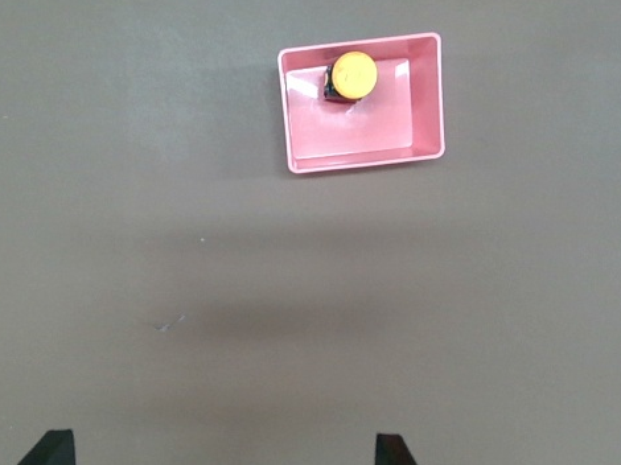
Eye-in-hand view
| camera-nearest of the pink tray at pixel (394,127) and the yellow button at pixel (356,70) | The yellow button. |
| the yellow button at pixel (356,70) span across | 3.9 cm. |
